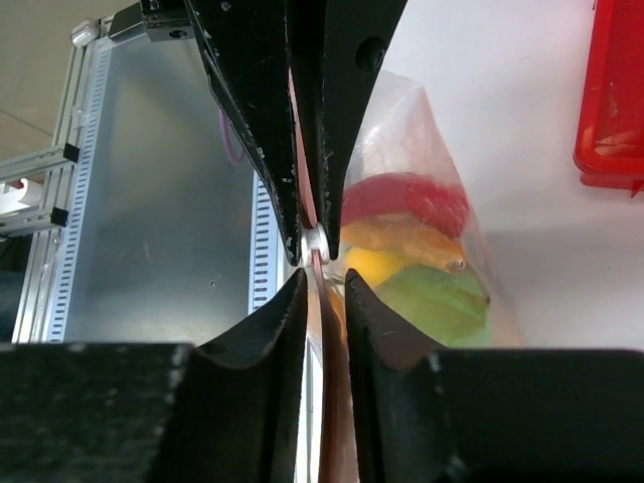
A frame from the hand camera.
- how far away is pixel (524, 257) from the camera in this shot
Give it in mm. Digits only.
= 393
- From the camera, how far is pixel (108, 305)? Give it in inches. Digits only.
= 23.2
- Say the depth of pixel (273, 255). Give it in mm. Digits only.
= 506
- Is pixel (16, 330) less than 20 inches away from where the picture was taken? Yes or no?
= no
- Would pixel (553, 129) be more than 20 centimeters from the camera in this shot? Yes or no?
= yes
